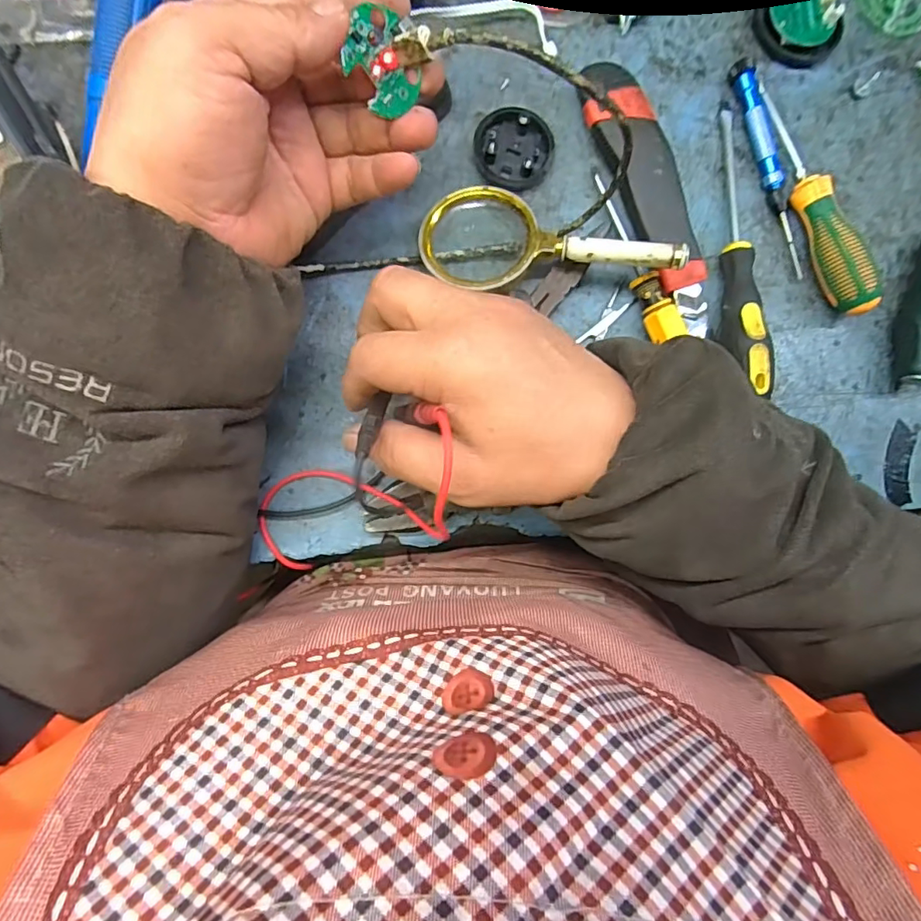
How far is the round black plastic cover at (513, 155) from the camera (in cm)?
33.4
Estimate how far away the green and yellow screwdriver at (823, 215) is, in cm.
34.2
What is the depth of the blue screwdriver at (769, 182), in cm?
34.8
